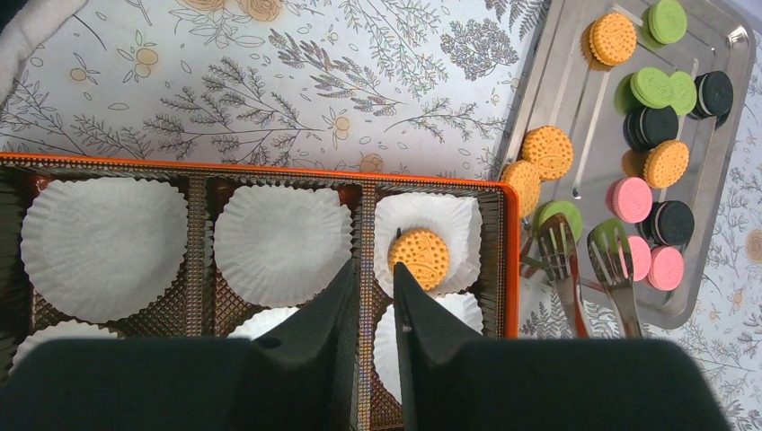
**If a vertical line swept across the image from right to left, which would it hit last: the pink cookie @ (668, 265) or the paper cup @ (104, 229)?**
the paper cup

**If this camera image were flipped horizontally twice, which side of the paper cup would the orange cookie @ (419, 249) be on: right or left?**
right

**To put a marker next to the orange cookie @ (419, 249) on the side farthest from the pink cookie @ (668, 265), should it go on the right or left of the orange cookie @ (419, 249) in the photo?**
left

